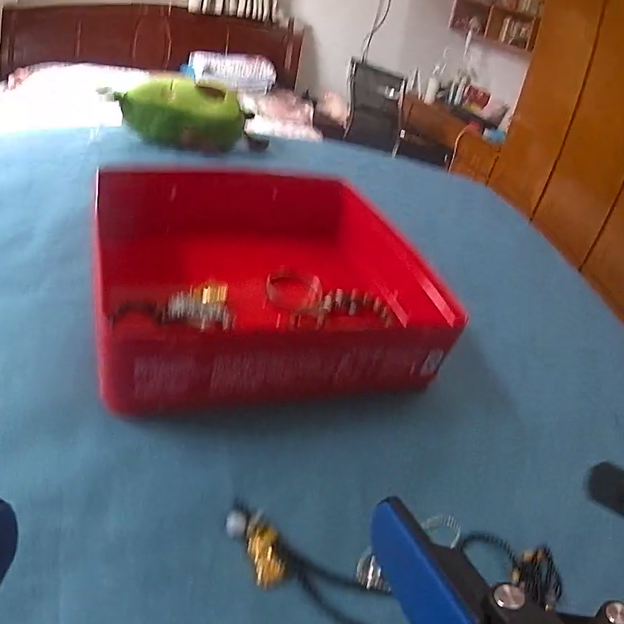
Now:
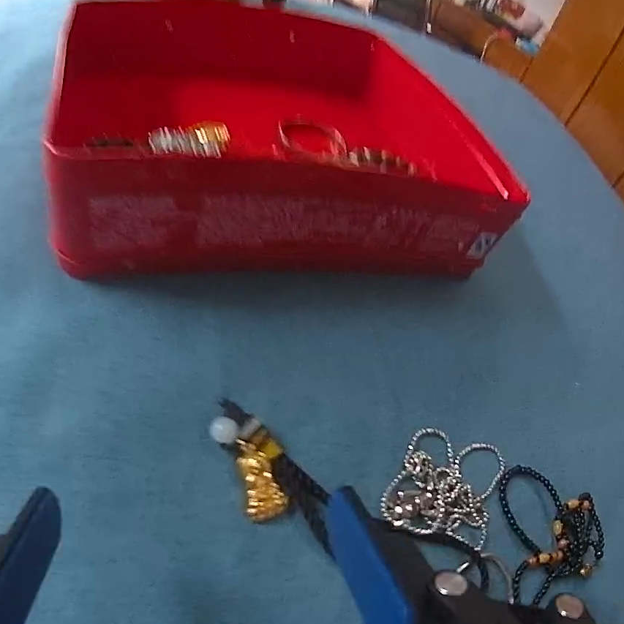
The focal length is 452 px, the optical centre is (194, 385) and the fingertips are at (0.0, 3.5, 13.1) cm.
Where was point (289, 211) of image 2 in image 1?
[275, 361]
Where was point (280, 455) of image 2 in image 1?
[277, 537]
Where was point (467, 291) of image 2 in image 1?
[424, 399]
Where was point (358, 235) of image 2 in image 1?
[329, 373]
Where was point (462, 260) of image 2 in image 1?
[416, 377]
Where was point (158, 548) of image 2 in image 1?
[192, 609]
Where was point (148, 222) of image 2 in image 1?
[174, 378]
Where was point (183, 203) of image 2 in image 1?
[199, 363]
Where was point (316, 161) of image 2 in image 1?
[294, 318]
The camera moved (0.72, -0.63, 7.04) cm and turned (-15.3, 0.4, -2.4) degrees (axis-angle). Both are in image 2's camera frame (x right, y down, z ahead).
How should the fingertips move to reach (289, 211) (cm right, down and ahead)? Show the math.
In image 1: (275, 361)
Lens distortion: too large to triangulate
Estimated depth ~ 17.5 cm
Right of the camera ~ 3.9 cm
Down from the camera ~ -7.2 cm
From the fingertips = (right, down, depth) - fingertips = (3.9, -7.2, 17.5) - (0.0, 3.5, 13.1) = (3.9, -10.7, 4.4) cm
Between the fingers? no
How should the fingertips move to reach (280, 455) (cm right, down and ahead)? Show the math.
In image 1: (277, 537)
Lens distortion: too large to triangulate
Estimated depth ~ 16.9 cm
Right of the camera = (x - centre x) * depth / focal length = (280 - 194) * 16.9 / 452 = 3.2 cm
Down from the camera = (y - centre y) * depth / focal length = (455 - 385) * 16.9 / 452 = 2.6 cm
From the fingertips = (right, down, depth) - fingertips = (3.2, 2.6, 16.9) - (0.0, 3.5, 13.1) = (3.2, -0.9, 3.8) cm
Between the fingers? no
